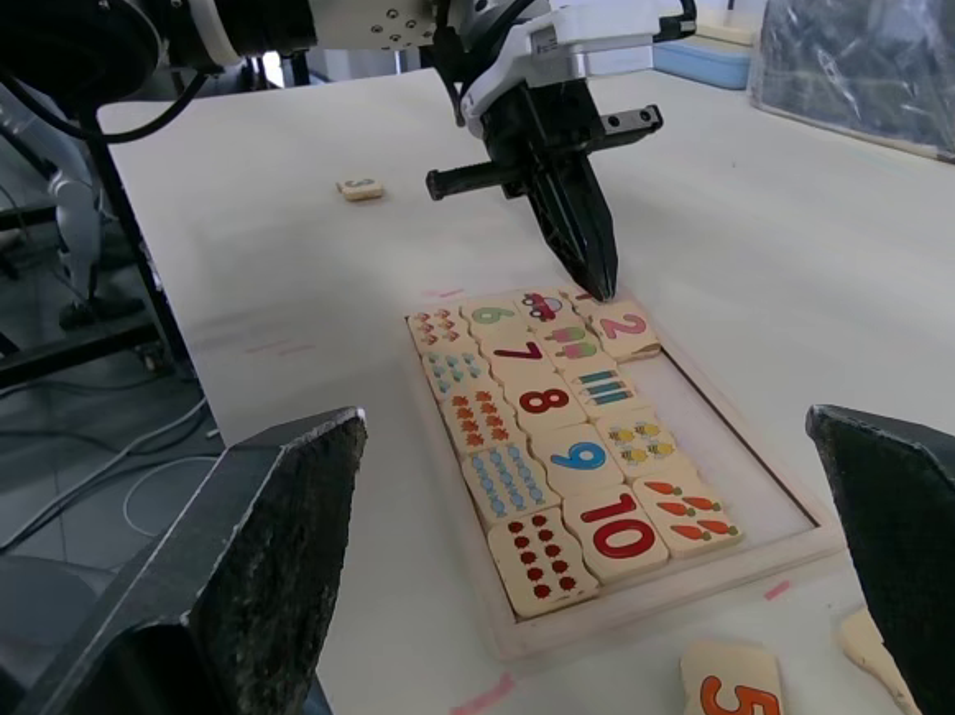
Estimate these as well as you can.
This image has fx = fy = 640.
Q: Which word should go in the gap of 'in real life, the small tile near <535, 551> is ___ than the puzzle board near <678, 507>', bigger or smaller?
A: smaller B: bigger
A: A
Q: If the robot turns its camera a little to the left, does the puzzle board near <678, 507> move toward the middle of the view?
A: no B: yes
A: A
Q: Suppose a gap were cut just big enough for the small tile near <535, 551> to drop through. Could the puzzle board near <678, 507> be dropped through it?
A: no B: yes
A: A
